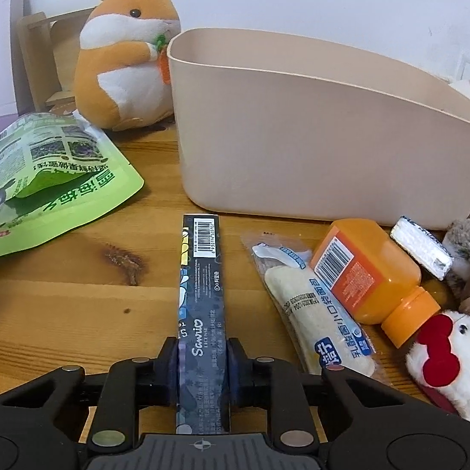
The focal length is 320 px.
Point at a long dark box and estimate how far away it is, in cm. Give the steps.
Position in the image: (203, 289)
Endpoints: (178, 324), (225, 324)
Apparent size = 225 - 178 = 47 px
Real size ≈ 2.2 cm
Distance from the camera = focal length × real size / apparent size = 320 × 2.2 / 47 = 15.0 cm
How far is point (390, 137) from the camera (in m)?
0.165
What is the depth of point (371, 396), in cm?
7.9
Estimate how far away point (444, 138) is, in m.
0.156
